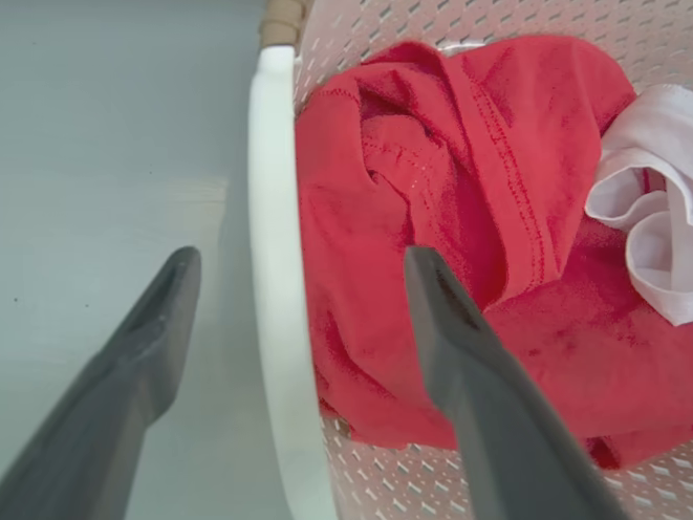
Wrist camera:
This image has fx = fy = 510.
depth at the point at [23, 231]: 226 millimetres
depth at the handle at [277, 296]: 93 millimetres
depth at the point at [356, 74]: 194 millimetres
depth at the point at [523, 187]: 193 millimetres
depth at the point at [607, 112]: 240 millimetres
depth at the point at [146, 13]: 249 millimetres
